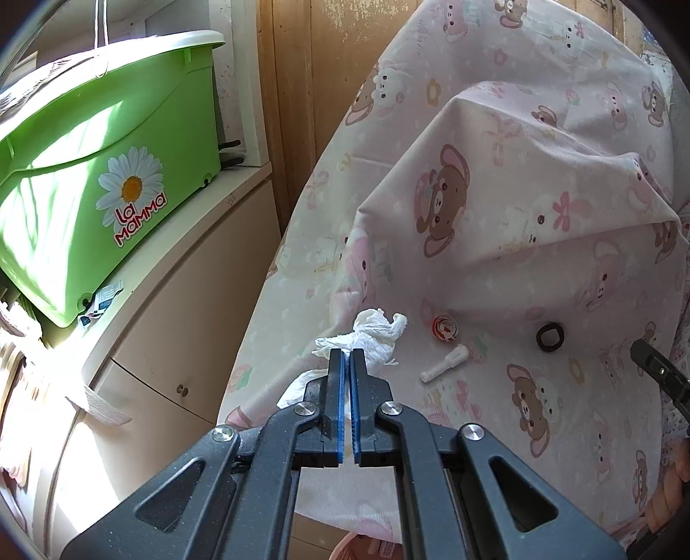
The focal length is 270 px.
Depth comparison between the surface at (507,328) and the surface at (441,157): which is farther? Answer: the surface at (507,328)
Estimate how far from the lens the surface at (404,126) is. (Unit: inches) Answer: approximately 9.2 in
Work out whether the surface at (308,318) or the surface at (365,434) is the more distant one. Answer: the surface at (308,318)
